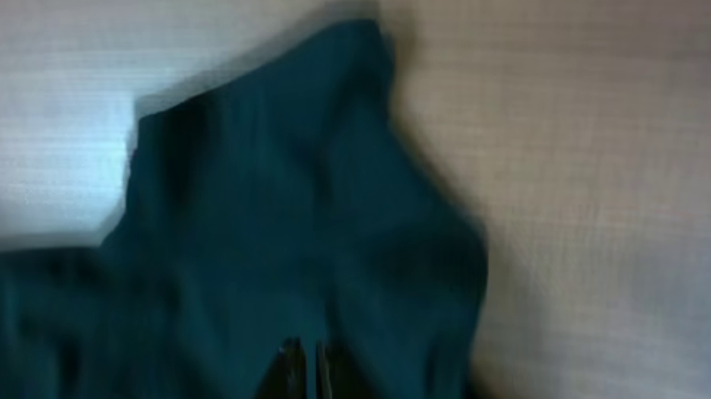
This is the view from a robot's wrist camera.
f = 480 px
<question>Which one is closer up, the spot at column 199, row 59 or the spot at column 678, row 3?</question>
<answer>The spot at column 678, row 3</answer>
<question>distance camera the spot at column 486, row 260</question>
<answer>8.1 inches</answer>
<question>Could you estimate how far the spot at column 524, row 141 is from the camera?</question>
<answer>7.9 inches</answer>
